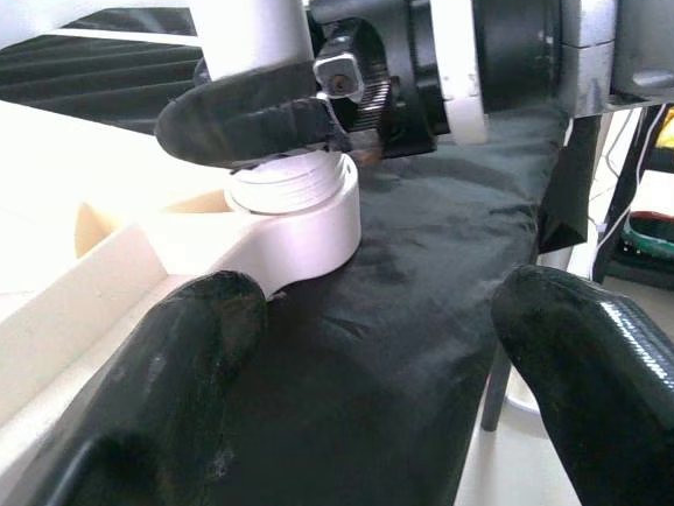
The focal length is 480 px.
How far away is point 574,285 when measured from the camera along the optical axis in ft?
0.261

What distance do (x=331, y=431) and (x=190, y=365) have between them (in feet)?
0.323

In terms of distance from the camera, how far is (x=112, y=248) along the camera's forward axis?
16.3 centimetres

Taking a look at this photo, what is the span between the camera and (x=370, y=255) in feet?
0.729

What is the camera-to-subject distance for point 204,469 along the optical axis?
0.068 meters

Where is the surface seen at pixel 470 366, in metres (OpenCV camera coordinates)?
(0.047, 0.040, 0.166)

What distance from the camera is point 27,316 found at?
0.437ft

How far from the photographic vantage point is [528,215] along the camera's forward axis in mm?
231

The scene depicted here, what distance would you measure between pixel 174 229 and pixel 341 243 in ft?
0.229

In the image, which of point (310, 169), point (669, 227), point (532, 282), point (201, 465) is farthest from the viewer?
point (669, 227)

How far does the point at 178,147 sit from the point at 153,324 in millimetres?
97

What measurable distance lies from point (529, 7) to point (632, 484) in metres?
0.108

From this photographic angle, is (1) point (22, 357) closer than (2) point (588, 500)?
No

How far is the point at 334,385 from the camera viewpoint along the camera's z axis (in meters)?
0.167

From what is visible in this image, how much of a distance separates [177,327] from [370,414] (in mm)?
101

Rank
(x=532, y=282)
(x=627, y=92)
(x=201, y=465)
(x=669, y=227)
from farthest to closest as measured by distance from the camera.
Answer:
(x=669, y=227) > (x=627, y=92) > (x=532, y=282) > (x=201, y=465)

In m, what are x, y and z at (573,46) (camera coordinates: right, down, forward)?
(0.060, -0.053, 0.121)

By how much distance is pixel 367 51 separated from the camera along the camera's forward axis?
127 millimetres

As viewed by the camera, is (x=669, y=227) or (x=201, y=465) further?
(x=669, y=227)

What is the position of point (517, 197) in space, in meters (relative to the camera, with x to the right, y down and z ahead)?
(0.091, -0.028, 0.241)

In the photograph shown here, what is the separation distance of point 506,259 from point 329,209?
8.1cm

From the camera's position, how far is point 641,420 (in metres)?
0.060
